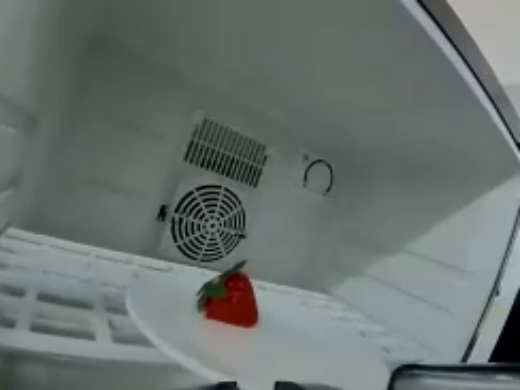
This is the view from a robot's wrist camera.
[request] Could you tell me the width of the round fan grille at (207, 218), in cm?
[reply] Maybe 7.5 cm.
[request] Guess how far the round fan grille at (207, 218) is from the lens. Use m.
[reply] The depth is 0.313 m.
